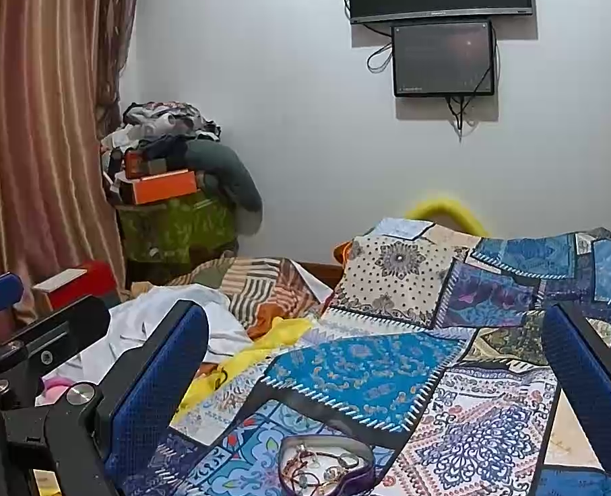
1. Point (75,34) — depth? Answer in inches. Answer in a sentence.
The estimated depth of point (75,34) from the camera is 65.2 in.
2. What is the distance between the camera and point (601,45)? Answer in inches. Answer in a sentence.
Relative to the camera, point (601,45) sits at a depth of 44.1 in.
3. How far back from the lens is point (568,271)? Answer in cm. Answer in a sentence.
Point (568,271) lies at roughly 81.0 cm from the camera.
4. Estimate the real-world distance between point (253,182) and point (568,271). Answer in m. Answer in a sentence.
In the real scene, point (253,182) and point (568,271) are separated by 1.519 m, point to point.
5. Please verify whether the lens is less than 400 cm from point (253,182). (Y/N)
Y
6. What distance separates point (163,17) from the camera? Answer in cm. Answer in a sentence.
The camera is separated from point (163,17) by 197.3 cm.
